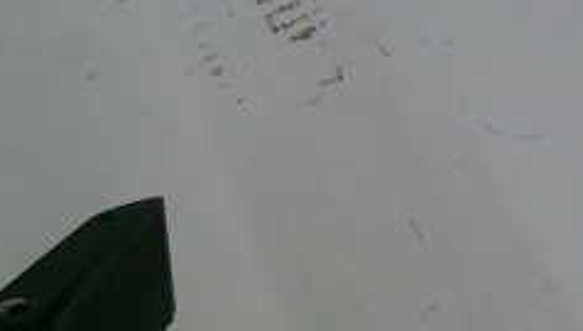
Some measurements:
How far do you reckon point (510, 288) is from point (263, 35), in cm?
19 cm

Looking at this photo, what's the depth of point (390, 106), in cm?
29 cm

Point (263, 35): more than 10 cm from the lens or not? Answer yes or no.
yes

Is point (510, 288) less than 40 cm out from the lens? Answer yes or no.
yes

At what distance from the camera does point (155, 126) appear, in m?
0.29 m

